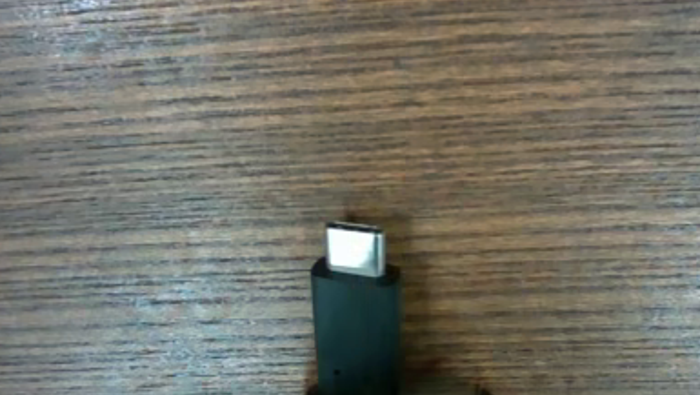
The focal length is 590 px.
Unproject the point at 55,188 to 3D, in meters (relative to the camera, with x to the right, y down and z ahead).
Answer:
(-0.041, -0.001, 0.087)

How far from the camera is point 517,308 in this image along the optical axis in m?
0.085

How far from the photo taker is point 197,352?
95 millimetres

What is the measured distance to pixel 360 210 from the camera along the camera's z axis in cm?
8.2

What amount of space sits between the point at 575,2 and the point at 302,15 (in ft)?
0.109

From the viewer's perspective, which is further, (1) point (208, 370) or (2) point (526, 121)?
(1) point (208, 370)

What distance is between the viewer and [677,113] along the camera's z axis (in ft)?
0.238

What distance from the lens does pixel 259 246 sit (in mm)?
87

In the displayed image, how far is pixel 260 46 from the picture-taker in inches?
2.99

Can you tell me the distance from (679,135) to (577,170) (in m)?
0.014

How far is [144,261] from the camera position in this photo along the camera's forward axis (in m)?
0.090

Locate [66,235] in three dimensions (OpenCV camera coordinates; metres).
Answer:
(-0.041, 0.006, 0.090)

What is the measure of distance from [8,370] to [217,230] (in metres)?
0.046

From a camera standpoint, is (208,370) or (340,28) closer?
(340,28)

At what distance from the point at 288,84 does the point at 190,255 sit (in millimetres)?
30

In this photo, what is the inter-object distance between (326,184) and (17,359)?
6.0cm

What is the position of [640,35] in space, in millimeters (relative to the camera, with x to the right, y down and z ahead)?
(36, -20, 70)

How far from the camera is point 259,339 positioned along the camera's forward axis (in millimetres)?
93

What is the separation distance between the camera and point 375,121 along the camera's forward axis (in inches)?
3.05
